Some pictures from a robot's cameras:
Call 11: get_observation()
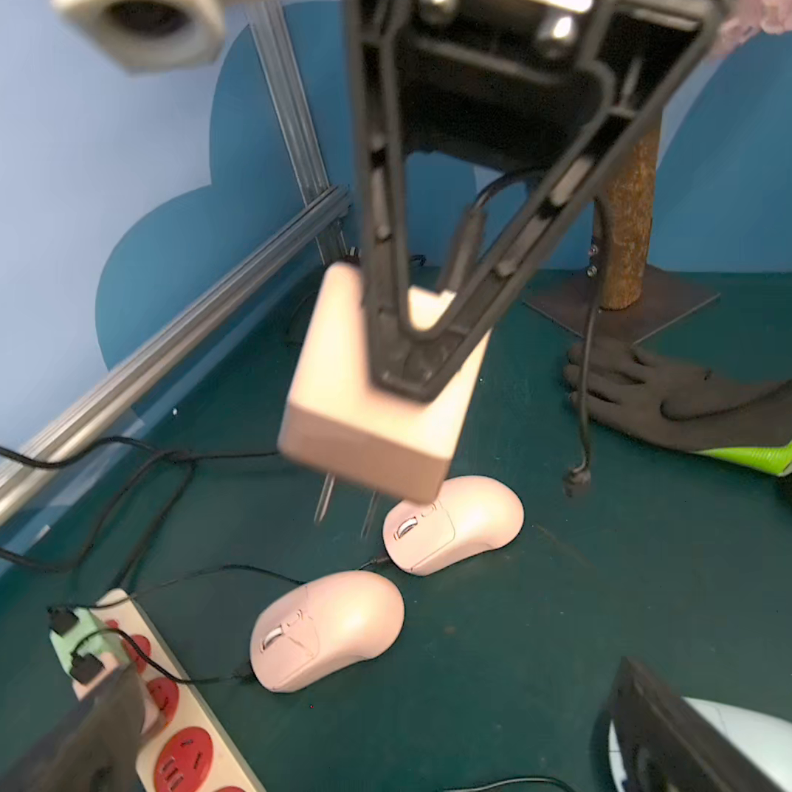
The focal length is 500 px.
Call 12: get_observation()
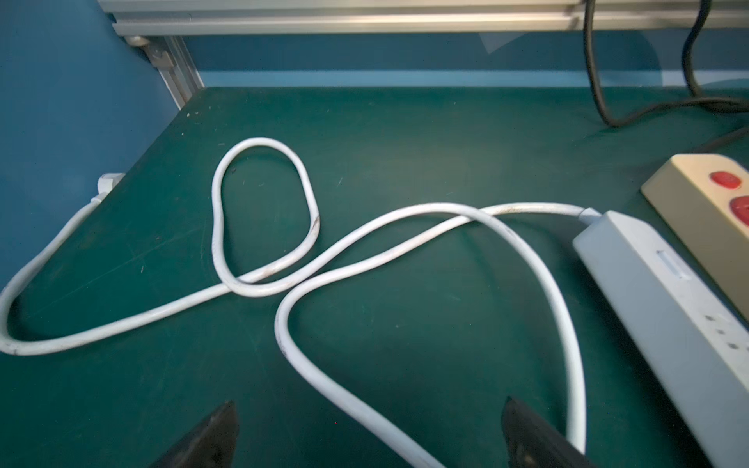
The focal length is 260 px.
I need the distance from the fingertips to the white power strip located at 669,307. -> 14.3 centimeters
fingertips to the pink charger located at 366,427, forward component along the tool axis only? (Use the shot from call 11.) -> 3.3 centimeters
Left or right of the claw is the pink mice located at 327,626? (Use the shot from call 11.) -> left
